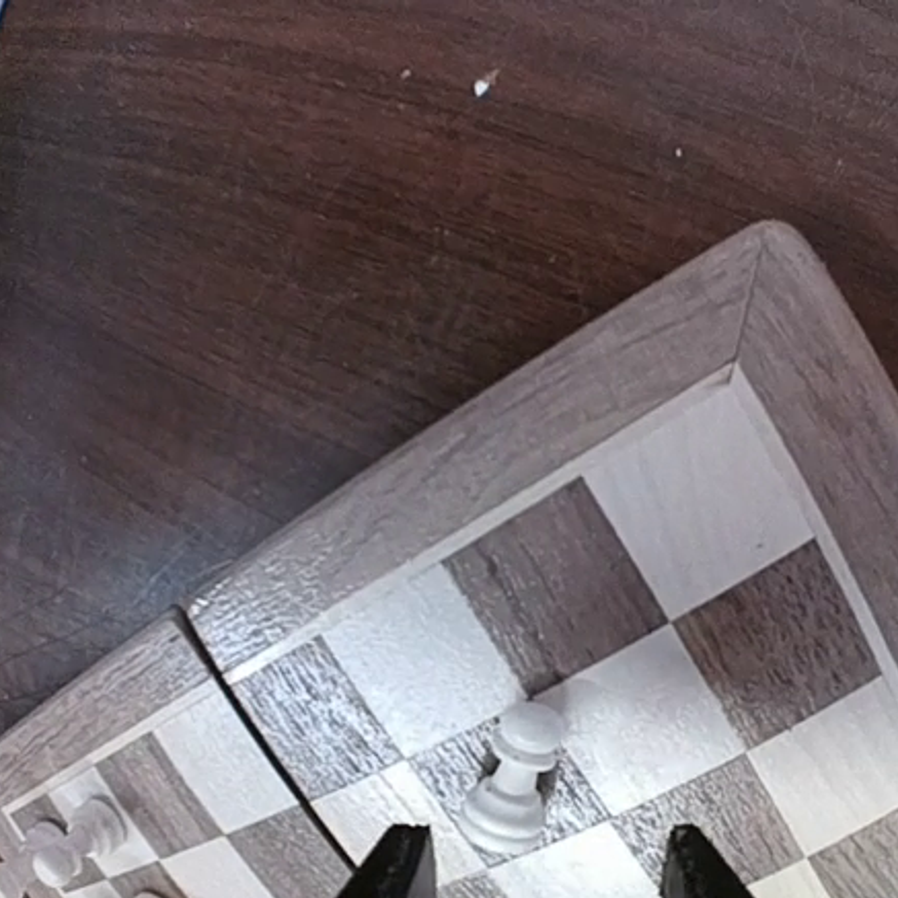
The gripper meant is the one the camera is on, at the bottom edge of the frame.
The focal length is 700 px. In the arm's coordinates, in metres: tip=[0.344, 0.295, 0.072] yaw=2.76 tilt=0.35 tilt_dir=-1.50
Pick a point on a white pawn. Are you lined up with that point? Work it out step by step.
White pawn: pixel (504, 816)
Where the gripper would land: (569, 760)
Error right in the image ≈ -0.013 m
Error up in the image ≈ -0.011 m
Image right, in the arm's axes = (cos(yaw), sin(yaw)) = (cos(2.76), sin(2.76)) = (-0.928, 0.372)
Image up, in the arm's axes = (-sin(yaw), cos(yaw)) = (-0.372, -0.928)
Move = error right × image right + error up × image up = -0.013 × (-0.928, 0.372) + (-0.011) × (-0.372, -0.928) = (0.016, 0.005) m
Goal = tip + move = (0.344, 0.295) + (0.016, 0.005) = (0.360, 0.300) m
Distance to move = √(0.016² + 0.005²) = 0.017 m
Lined up (within 0.02 m)? 0.017 < 0.02, so yes
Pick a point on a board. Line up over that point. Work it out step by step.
Board: pixel (681, 535)
Where the gripper would land: (569, 760)
Error right in the image ≈ 0.019 m
Error up in the image ≈ 0.043 m
Image right, in the arm's axes = (cos(yaw), sin(yaw)) = (cos(2.76), sin(2.76)) = (-0.928, 0.372)
Image up, in the arm's axes = (-sin(yaw), cos(yaw)) = (-0.372, -0.928)
Move = error right × image right + error up × image up = 0.019 × (-0.928, 0.372) + 0.043 × (-0.372, -0.928) = (-0.034, -0.033) m
Goal = tip + move = (0.344, 0.295) + (-0.034, -0.033) = (0.310, 0.262) m
Distance to move = √((-0.034)² + (-0.033)²) = 0.047 m
Lined up to begin with (within 0.02 m)? 0.047 ≥ 0.02, so no
